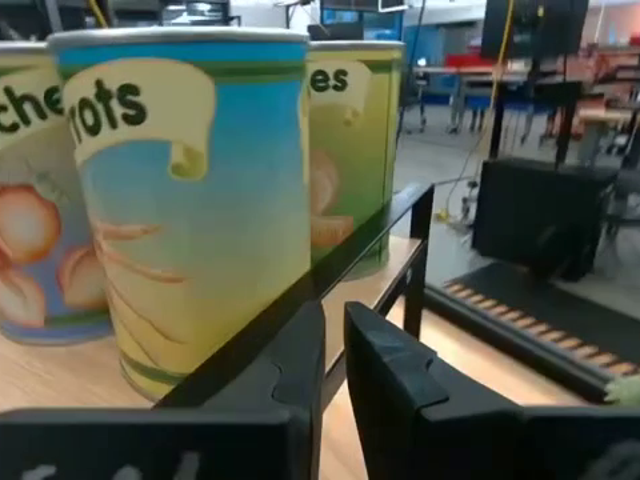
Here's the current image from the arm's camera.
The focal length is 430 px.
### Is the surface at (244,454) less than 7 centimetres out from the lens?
Yes

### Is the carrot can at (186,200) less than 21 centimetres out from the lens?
Yes

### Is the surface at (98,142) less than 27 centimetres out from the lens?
Yes

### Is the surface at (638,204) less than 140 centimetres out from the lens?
No

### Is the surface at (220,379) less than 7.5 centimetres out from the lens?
No

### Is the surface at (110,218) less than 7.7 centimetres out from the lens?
No

